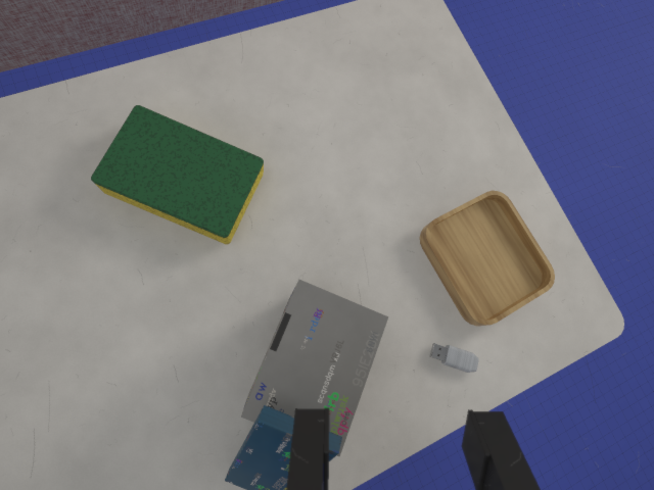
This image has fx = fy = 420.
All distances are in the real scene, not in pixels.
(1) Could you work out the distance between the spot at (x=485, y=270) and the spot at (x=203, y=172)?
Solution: ~26.0 centimeters
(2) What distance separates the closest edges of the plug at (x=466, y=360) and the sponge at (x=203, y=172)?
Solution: ~19.2 centimeters
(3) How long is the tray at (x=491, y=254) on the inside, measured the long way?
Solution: ~9.5 centimeters
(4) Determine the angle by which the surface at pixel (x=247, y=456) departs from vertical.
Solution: ~29 degrees
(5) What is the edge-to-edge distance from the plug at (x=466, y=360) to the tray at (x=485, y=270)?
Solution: ~2.4 centimeters
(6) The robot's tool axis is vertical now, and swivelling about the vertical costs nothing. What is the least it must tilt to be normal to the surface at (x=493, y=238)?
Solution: ~0 degrees
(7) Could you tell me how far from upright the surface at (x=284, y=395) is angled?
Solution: ~90 degrees
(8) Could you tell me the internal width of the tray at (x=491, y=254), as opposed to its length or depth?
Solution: ~8.5 centimeters
